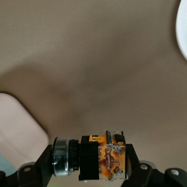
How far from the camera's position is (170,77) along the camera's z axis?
0.932 ft

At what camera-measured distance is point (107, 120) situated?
37.1 cm

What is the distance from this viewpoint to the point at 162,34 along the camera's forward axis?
0.250 meters

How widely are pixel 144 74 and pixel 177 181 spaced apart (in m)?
0.223

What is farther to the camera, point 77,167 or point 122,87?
point 122,87

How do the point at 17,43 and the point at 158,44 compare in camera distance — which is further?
the point at 17,43

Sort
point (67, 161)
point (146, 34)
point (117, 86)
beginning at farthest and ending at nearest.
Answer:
point (117, 86) → point (146, 34) → point (67, 161)

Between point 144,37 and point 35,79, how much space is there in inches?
9.35

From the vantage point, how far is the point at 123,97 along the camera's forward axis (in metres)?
0.329

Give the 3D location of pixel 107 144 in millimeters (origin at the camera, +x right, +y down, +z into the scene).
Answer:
(12, 45, 139)

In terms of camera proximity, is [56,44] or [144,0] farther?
[56,44]

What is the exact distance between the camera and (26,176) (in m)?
0.105

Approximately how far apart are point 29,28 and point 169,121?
338 millimetres

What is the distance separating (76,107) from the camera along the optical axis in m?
0.368

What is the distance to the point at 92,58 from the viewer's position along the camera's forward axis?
0.296 metres

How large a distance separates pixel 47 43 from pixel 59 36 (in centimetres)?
2.8

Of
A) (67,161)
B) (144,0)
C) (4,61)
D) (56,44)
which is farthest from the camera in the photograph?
(4,61)

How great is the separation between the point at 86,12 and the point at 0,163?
0.959 feet

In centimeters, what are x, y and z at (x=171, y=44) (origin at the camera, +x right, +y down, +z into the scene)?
(12.9, -8.1, 25.5)

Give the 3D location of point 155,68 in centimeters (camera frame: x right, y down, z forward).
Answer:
(11.3, -4.5, 28.2)

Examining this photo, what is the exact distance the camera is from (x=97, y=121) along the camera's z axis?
37.9cm

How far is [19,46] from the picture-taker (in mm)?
315

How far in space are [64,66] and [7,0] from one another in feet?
0.468
